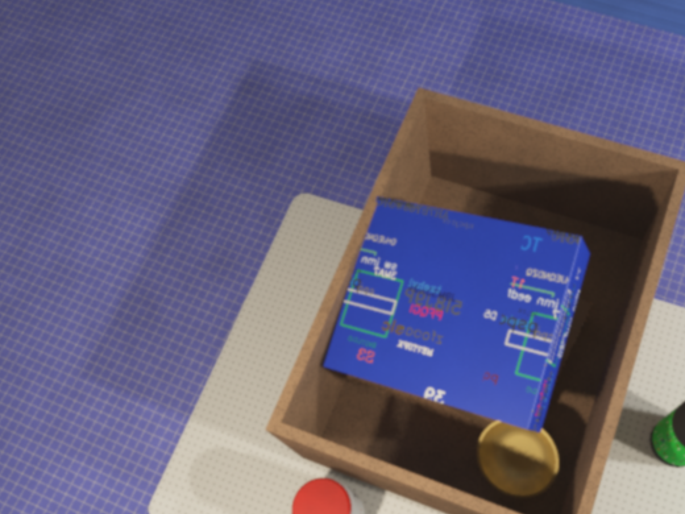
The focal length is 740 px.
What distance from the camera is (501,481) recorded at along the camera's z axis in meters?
0.772

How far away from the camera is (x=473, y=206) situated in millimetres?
936

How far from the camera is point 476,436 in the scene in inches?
32.22

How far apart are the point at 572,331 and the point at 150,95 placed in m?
0.668

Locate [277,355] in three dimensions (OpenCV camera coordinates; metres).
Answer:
(-0.078, 0.118, 0.899)

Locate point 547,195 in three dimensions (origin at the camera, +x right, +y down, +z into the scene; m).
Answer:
(0.248, -0.075, 0.885)

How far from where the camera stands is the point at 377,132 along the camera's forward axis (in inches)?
39.65

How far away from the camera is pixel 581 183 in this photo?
0.831m

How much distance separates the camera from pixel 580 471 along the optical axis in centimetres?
71.0

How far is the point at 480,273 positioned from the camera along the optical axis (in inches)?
27.51

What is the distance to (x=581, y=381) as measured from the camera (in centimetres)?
82.4

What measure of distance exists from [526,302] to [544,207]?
276 millimetres

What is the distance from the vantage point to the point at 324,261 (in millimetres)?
940

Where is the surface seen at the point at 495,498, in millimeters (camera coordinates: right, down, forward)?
(167, 264, 788)

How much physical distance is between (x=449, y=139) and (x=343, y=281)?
0.239 metres
